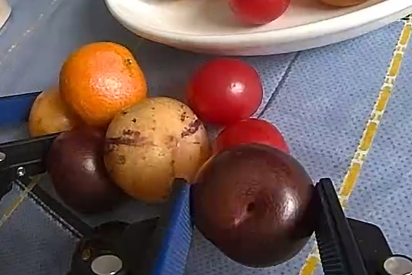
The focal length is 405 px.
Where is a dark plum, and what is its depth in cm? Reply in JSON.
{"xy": [253, 205], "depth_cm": 11.1}
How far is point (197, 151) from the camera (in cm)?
15.7
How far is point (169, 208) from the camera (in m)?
0.102
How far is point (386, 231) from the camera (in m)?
0.137
